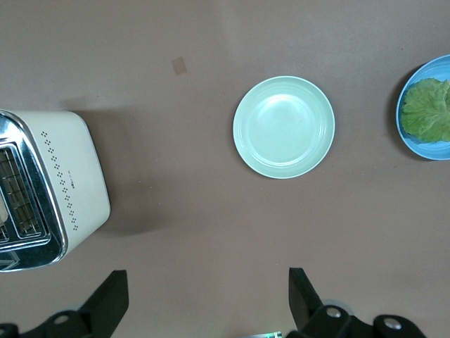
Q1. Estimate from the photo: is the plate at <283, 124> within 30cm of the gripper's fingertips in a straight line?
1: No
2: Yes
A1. 1

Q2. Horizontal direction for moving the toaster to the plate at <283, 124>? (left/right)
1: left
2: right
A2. 2

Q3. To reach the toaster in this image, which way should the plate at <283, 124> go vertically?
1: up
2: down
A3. 2

